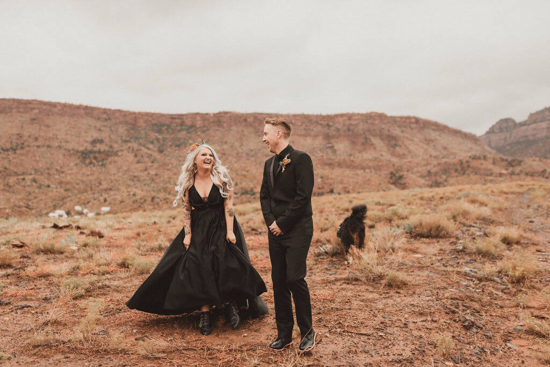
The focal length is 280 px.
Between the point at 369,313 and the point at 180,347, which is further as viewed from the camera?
the point at 369,313

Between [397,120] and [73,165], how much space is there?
63461 millimetres

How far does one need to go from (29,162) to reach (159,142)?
18.0 m

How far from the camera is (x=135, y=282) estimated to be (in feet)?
19.7

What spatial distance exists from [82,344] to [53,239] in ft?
25.4

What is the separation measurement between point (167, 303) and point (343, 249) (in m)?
4.79

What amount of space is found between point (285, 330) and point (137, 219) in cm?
1389

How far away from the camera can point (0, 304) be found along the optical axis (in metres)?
4.91

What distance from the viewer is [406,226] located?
9125 mm

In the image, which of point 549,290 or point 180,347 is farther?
point 549,290

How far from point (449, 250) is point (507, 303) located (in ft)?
9.07

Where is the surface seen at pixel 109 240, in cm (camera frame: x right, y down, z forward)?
(-567, 196, 966)

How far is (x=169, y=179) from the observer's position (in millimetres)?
37250

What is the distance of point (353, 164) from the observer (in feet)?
155

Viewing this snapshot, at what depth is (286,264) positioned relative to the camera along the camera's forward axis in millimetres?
3229

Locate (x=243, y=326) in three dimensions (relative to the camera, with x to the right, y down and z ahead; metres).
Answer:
(-0.44, 2.02, 3.98)

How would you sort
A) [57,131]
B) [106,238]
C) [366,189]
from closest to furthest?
[106,238] → [366,189] → [57,131]

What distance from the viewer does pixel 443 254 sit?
695 cm

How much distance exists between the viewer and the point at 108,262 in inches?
280

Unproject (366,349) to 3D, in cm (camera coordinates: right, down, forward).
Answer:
(109, 197, 334)

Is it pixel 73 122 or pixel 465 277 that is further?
pixel 73 122

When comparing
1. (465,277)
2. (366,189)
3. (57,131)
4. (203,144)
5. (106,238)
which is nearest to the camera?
(203,144)

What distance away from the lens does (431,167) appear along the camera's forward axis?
4344cm
